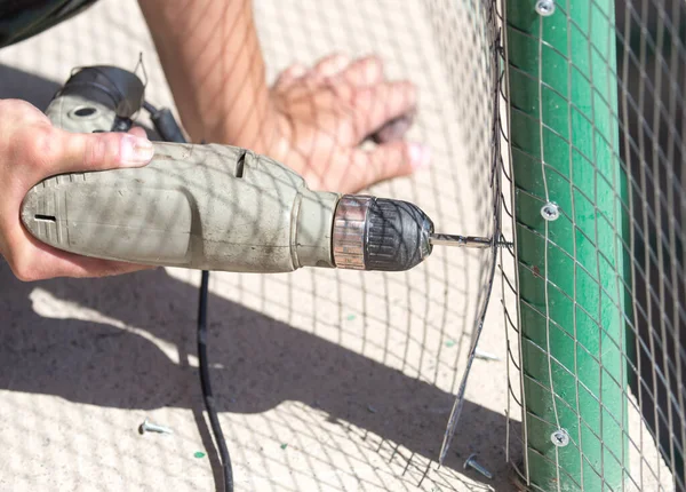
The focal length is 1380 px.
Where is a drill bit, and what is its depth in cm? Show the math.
Position in the image: (464, 240)
Edge pixels: (429, 239), (511, 244)
Size in the image = √((511 − 429)² + (244 − 239)²) = 82 px
True size ≈ 5.0 cm
Distance from the camera = focal length × true size / size in the image = 1380 × 5.0 / 82 = 84.1 cm
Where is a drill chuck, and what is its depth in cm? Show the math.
Position in the image: (380, 233)
Edge pixels: (334, 230), (429, 238)
Size in the image = √((429 − 334)² + (238 − 230)²) = 95 px
True size ≈ 5.6 cm
Distance from the camera = focal length × true size / size in the image = 1380 × 5.6 / 95 = 81.3 cm
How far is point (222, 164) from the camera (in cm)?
84.1
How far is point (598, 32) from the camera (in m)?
0.773
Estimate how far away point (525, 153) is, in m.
0.796
